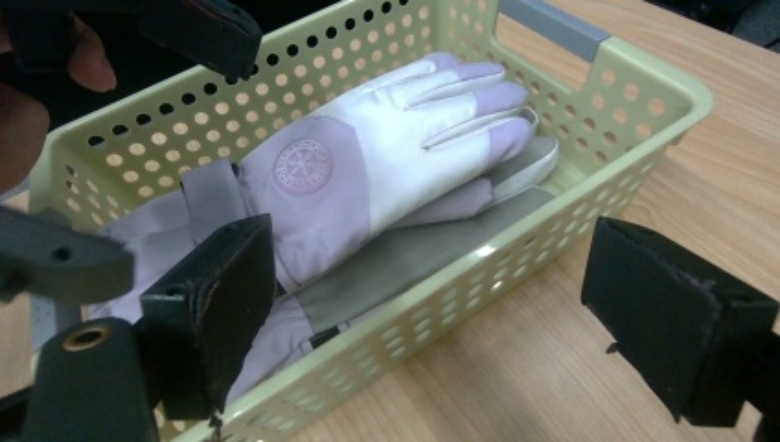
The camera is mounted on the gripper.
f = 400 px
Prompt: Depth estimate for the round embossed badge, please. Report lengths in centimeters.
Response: 20.3

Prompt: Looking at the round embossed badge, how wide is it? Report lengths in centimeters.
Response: 3.0

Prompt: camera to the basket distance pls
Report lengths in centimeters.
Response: 26.7

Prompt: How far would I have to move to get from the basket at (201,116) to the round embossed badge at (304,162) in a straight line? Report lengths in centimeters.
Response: 11.3

